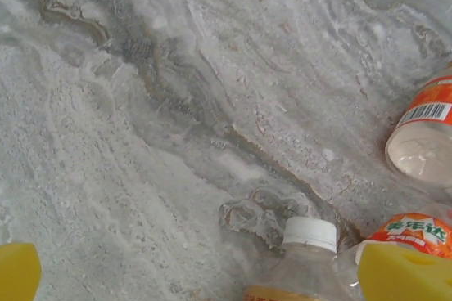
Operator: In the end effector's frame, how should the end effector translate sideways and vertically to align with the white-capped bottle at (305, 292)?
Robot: right: 5.6 cm / down: 7.1 cm
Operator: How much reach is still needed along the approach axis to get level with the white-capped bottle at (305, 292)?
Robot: 4.8 cm
